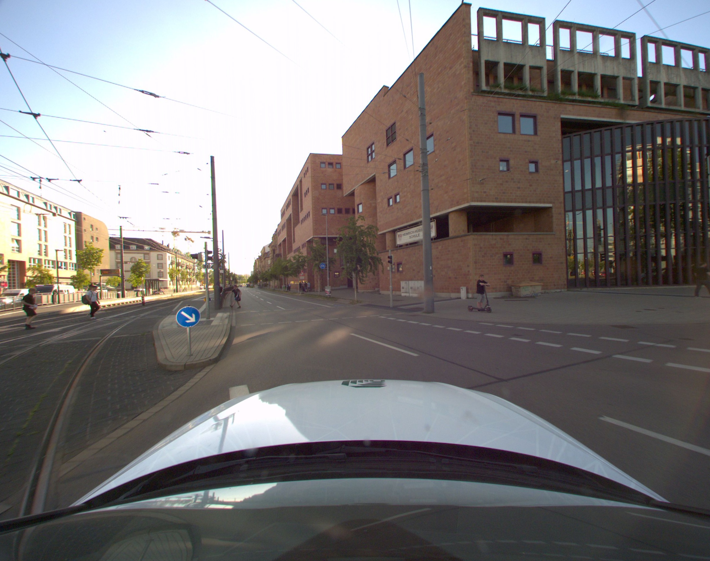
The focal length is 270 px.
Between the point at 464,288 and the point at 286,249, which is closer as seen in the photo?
the point at 464,288

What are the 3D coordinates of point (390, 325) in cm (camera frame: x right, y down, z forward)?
(116, 176, 1016)

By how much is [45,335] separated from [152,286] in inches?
1757

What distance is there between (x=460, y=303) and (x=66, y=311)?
89.8ft

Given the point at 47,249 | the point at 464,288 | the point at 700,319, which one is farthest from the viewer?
the point at 47,249

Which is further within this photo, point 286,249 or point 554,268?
point 286,249

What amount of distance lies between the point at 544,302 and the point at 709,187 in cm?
995

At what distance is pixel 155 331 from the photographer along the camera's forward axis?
33.0 ft

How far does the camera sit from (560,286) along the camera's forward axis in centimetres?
1951

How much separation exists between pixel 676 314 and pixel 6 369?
19.6 meters

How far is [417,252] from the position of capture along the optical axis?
23.4 meters

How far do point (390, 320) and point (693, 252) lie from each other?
23.6m

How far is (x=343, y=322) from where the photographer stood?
445 inches

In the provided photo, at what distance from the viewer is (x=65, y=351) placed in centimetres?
733

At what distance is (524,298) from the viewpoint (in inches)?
675

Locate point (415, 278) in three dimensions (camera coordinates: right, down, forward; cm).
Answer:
(495, 0, 2353)

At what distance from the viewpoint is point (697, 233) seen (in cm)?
1843

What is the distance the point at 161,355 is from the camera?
5.91 metres

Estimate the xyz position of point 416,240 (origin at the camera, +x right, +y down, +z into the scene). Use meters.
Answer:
(5.03, -3.38, 23.57)

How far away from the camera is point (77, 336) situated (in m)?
9.82

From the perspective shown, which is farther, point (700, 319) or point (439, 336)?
point (700, 319)

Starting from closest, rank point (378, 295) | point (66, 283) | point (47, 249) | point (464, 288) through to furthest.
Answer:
point (464, 288)
point (378, 295)
point (47, 249)
point (66, 283)

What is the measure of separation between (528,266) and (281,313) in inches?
683
